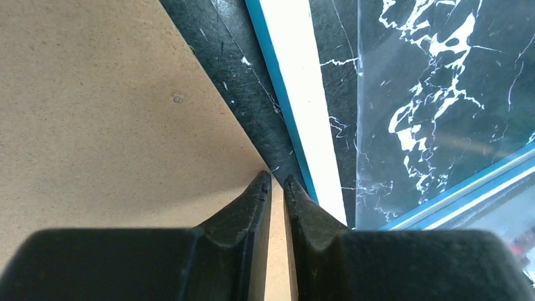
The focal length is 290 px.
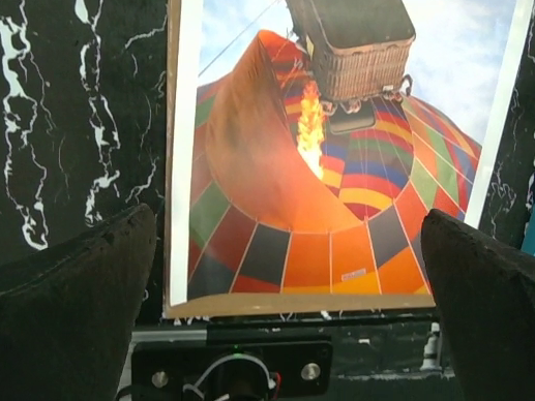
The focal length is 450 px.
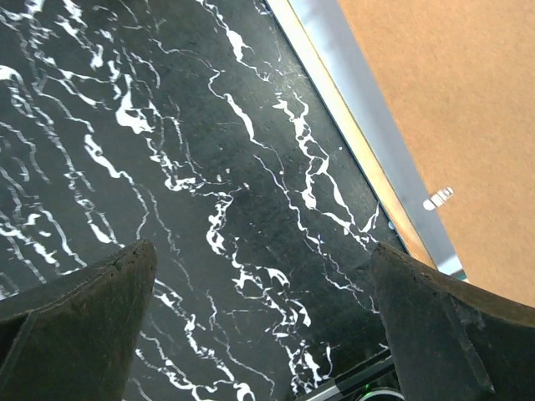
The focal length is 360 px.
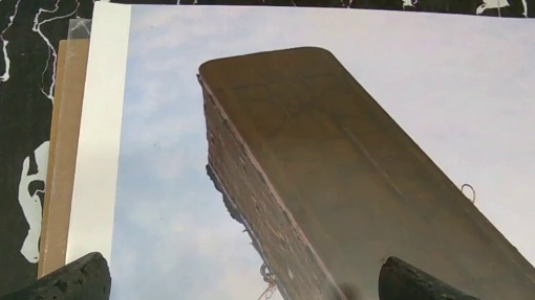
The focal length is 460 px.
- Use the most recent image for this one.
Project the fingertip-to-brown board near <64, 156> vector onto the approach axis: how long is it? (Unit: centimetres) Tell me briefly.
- Approximately 5.5 cm.
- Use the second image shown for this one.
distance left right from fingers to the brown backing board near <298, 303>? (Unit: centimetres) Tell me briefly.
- Roughly 0.7 cm to the right.
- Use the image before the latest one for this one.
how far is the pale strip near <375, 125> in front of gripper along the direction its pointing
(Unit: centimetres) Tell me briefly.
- About 18.6 cm.
